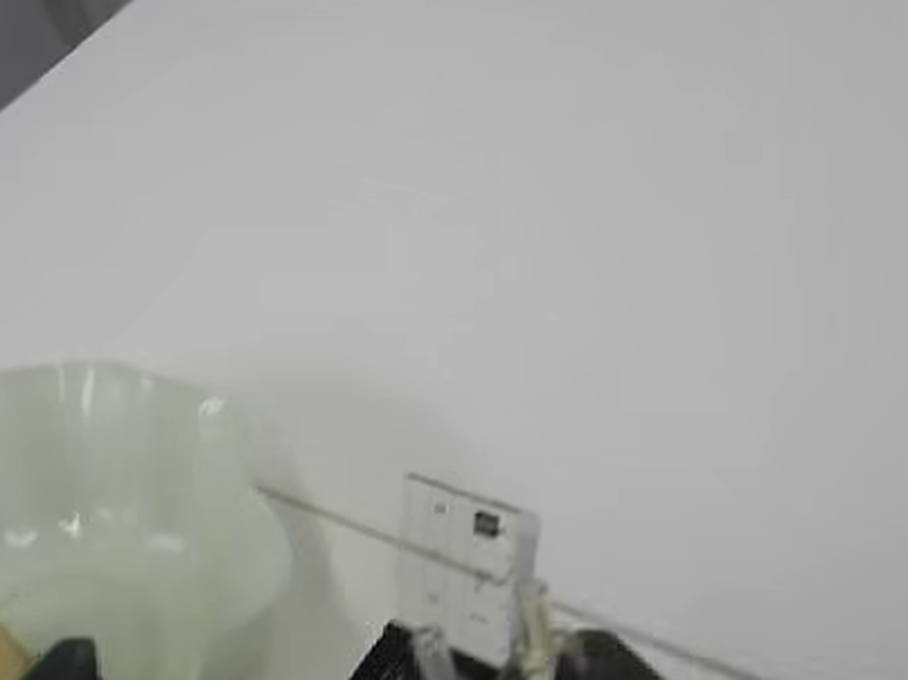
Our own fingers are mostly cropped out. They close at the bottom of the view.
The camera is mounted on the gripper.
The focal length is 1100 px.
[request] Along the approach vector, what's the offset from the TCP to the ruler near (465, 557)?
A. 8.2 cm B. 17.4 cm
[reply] A
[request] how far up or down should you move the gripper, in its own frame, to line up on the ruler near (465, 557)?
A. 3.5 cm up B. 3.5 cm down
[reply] B
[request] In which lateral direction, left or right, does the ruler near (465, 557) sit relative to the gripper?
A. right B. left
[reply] A
